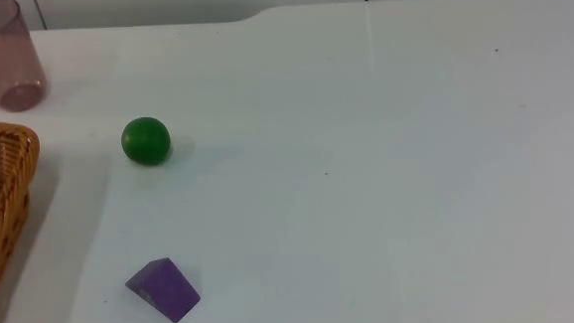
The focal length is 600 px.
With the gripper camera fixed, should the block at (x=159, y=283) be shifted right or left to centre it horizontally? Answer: Right
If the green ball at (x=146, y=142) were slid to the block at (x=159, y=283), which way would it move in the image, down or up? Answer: Down
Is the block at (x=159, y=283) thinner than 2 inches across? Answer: Yes
